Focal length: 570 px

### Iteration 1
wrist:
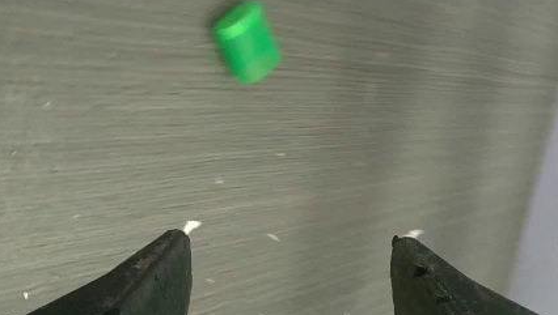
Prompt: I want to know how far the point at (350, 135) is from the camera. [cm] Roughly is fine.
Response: around 37 cm

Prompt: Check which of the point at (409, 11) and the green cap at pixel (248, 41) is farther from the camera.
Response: the point at (409, 11)


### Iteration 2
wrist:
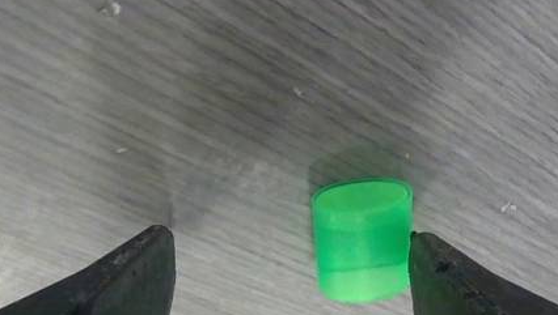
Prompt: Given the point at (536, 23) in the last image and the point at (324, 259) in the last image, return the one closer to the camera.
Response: the point at (536, 23) in the last image


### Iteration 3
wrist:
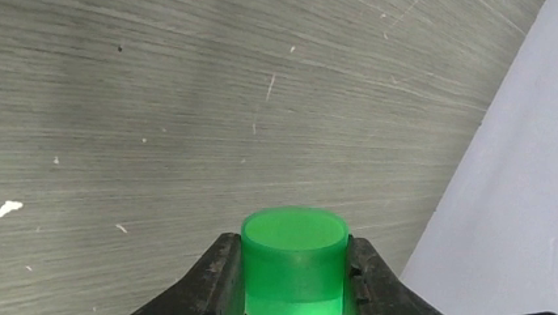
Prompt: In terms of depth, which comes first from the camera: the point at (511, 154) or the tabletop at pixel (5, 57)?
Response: the tabletop at pixel (5, 57)

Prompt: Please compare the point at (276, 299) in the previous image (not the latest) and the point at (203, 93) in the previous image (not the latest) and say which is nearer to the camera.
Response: the point at (203, 93) in the previous image (not the latest)

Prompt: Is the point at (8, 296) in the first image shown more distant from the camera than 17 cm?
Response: yes

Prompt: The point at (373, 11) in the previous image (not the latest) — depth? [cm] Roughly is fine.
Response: around 13 cm

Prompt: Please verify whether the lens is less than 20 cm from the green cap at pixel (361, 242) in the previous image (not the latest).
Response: yes

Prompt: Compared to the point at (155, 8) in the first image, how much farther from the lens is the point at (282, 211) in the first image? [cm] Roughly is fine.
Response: around 9 cm

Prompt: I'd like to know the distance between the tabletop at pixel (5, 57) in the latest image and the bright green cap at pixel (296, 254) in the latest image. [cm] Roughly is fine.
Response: around 15 cm

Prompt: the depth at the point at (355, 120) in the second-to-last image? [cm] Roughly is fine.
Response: around 14 cm

